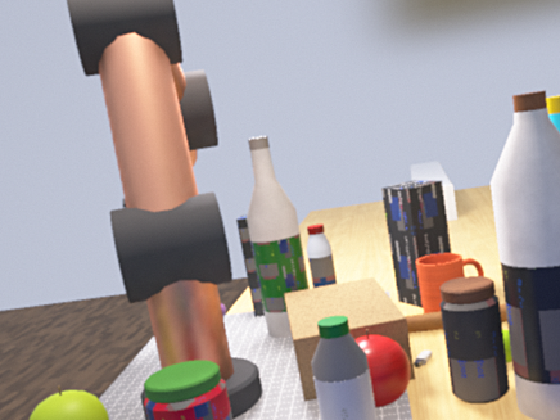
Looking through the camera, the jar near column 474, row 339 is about 69 cm away.
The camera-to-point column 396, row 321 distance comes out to 78 cm.
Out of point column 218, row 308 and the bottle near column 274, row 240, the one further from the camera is the bottle near column 274, row 240.
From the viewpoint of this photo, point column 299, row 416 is 75 cm away.
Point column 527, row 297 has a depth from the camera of 62 cm.
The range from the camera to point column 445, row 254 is 103 cm.
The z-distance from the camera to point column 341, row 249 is 163 cm.
